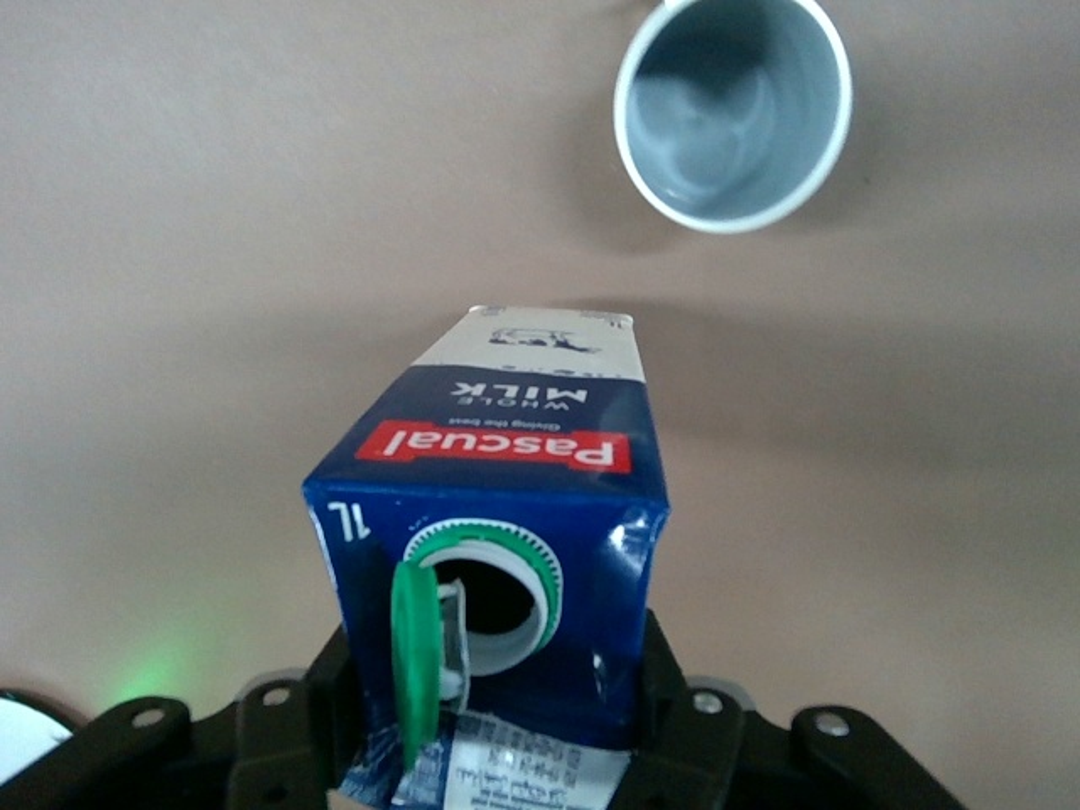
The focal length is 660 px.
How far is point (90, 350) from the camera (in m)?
0.399
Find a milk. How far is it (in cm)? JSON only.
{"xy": [491, 490], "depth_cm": 11.4}
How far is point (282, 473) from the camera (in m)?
0.418
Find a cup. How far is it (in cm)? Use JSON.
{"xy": [729, 110], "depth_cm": 31.2}
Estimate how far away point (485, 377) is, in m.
0.177
